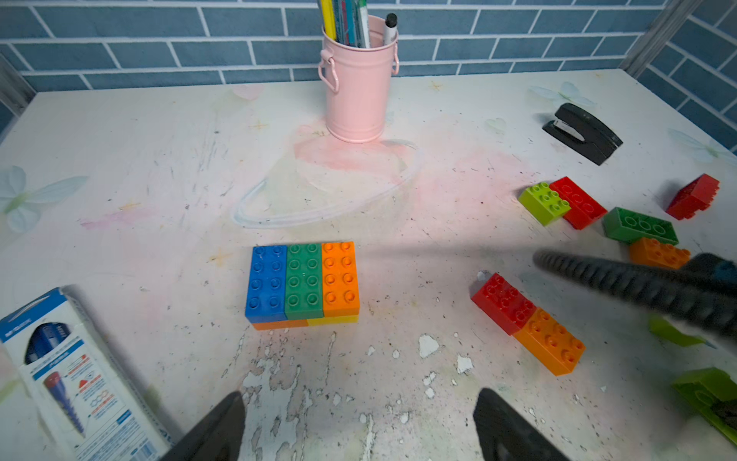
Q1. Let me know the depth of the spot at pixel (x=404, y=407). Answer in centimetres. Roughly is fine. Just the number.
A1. 22

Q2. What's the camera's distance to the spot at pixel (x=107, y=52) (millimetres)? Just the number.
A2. 419

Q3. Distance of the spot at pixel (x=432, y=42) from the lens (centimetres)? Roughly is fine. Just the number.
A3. 49

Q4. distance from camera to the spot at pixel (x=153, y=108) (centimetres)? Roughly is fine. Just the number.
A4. 40

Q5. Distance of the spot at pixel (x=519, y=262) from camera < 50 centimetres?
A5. yes

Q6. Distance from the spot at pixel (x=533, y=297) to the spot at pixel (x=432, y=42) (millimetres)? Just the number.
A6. 463

